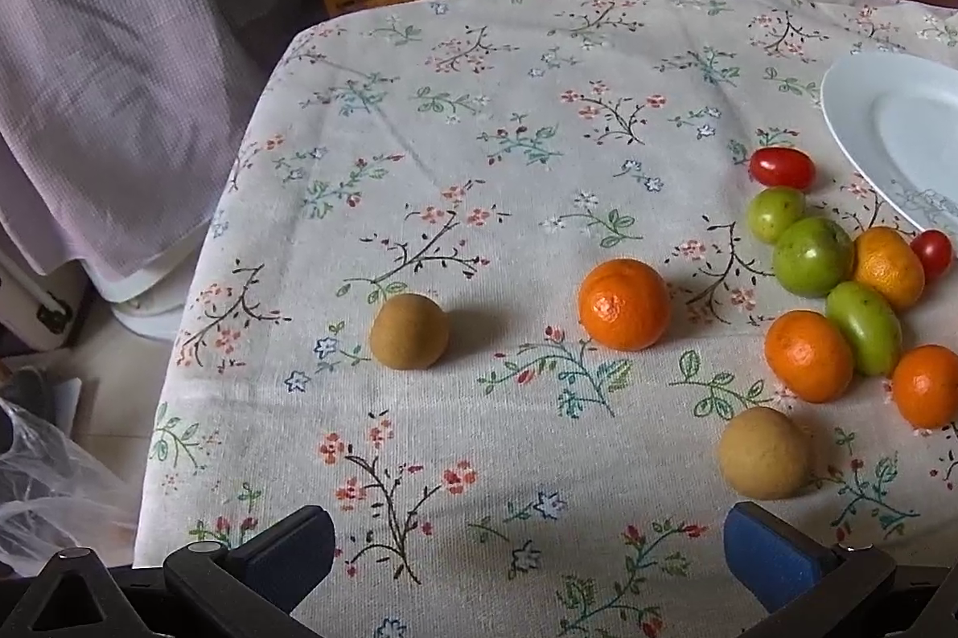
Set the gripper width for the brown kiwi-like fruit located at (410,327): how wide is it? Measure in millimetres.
27 millimetres.
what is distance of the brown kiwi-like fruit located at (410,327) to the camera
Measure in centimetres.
19.7 centimetres.
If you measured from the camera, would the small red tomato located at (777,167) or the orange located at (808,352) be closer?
The orange.
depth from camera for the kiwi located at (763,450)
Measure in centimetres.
16.6 centimetres.
